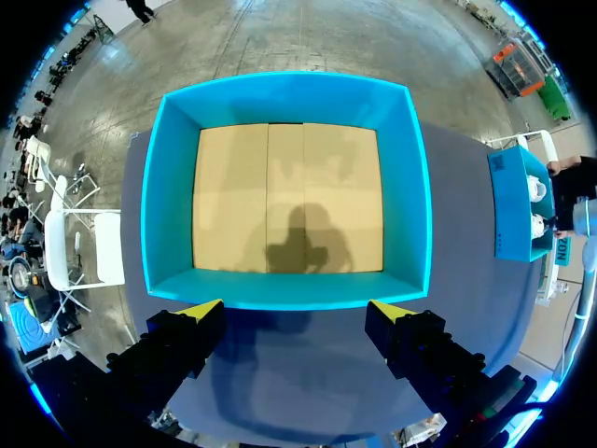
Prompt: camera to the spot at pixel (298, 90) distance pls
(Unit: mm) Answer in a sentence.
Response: From where the picture was taken, the spot at pixel (298, 90) is about 239 millimeters away.

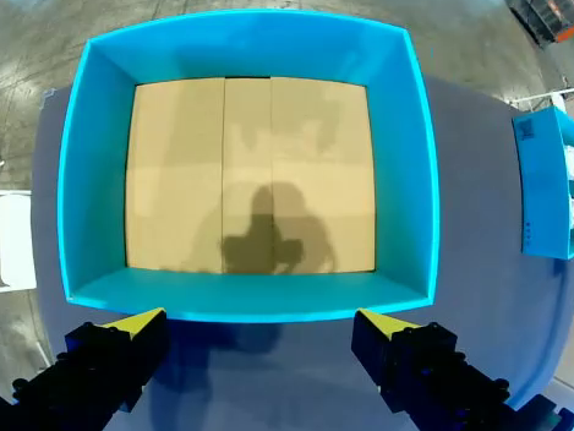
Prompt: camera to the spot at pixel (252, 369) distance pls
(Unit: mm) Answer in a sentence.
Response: From where the picture was taken, the spot at pixel (252, 369) is about 340 millimeters away.

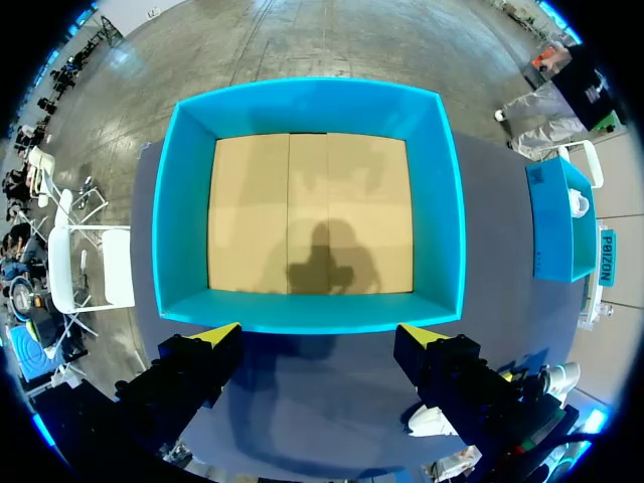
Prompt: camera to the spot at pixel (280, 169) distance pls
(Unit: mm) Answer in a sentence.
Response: From where the picture was taken, the spot at pixel (280, 169) is about 338 millimeters away.

